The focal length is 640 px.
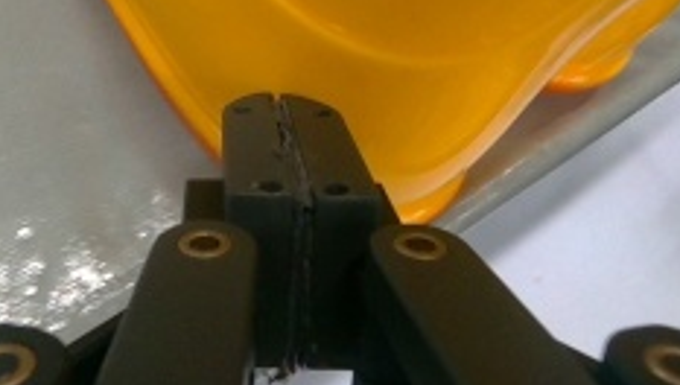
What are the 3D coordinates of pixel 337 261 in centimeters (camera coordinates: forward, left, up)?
(8.8, 0.1, -0.9)

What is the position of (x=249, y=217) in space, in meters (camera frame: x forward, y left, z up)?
(0.085, 0.012, -0.003)

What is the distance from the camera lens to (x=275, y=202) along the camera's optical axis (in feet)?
0.279

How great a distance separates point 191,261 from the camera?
0.073 metres

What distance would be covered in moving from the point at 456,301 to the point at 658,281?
40.7cm

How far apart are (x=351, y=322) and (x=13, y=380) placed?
0.154 ft

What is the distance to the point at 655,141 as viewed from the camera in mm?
476

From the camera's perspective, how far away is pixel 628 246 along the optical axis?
432mm

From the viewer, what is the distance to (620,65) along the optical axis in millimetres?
186

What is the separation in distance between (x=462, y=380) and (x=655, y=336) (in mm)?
23

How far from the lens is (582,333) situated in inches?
15.54

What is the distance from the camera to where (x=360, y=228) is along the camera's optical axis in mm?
87

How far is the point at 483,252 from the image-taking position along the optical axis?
38.4cm

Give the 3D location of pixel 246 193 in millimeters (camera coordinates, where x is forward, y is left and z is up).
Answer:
(84, 13, 0)

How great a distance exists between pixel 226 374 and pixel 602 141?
1.448ft

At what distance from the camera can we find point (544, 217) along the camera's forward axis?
16.21 inches
